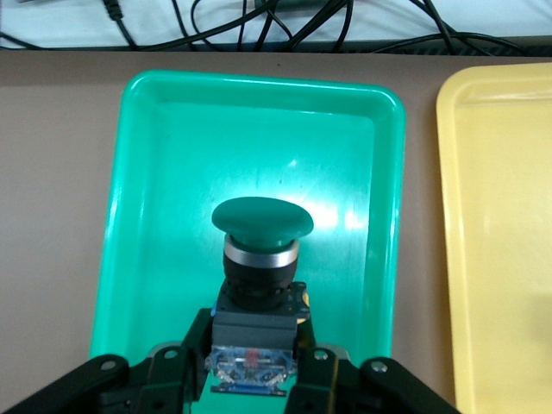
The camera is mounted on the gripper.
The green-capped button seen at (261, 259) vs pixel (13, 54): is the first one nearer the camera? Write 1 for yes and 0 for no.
1
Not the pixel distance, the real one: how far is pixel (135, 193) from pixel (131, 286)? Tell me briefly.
approx 86 millimetres
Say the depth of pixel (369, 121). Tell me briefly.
Its depth is about 315 millimetres.
